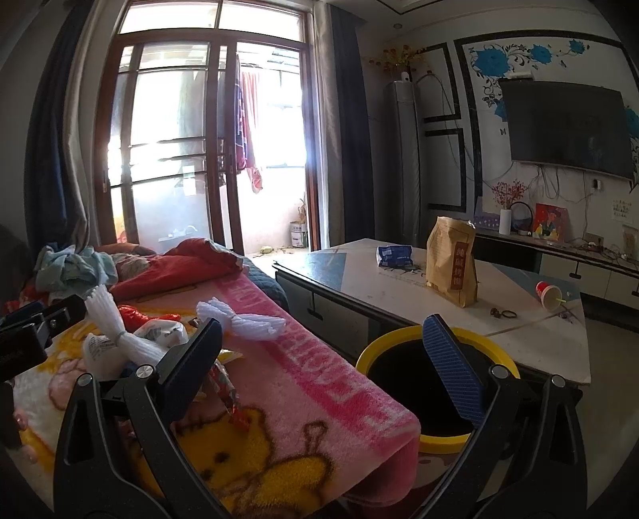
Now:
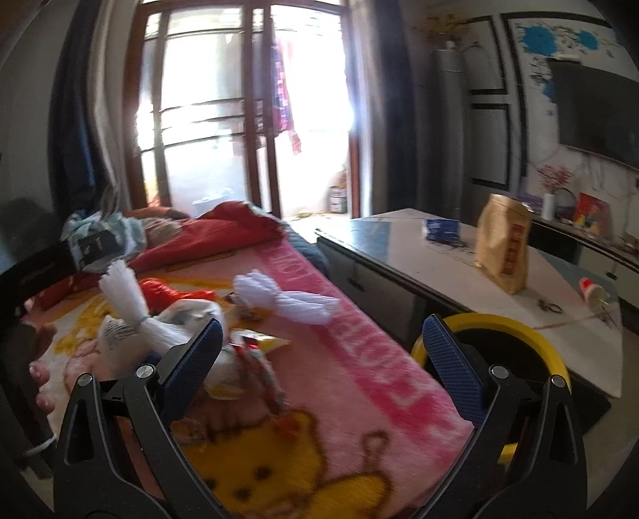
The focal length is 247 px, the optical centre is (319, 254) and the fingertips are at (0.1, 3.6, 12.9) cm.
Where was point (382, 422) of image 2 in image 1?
[321, 415]
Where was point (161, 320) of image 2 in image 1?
[136, 335]
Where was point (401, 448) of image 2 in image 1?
[339, 434]
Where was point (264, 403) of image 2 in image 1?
[222, 403]
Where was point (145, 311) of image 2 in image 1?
[123, 328]
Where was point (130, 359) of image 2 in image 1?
[110, 370]
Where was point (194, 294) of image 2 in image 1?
[163, 317]
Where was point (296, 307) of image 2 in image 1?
[248, 326]
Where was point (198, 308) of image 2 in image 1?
[166, 326]
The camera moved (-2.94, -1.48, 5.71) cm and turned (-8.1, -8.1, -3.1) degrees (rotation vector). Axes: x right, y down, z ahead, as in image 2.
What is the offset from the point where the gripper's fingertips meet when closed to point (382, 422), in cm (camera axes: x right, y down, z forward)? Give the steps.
Match in image 1: (321, 415)
Lens distortion: too large to triangulate
Depth by eye: about 17.4 cm
Right of the camera: about 5.5 cm
Down from the camera: about 14.8 cm
From the fingertips = (right, down, depth) - fingertips = (5.5, 14.8, 17.4) - (0.1, 3.6, 12.9) = (5.4, 11.2, 4.5) cm
Between the fingers? no
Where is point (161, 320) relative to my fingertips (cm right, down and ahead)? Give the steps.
Match in image 1: (136, 335)
Lens distortion: too large to triangulate
Depth by eye: about 22.2 cm
Right of the camera: about -17.3 cm
Down from the camera: about 7.3 cm
From the fingertips = (right, down, depth) - fingertips = (-17.3, 7.3, 22.2) - (0.1, 3.6, 12.9) = (-17.4, 3.7, 9.3) cm
Between the fingers? no
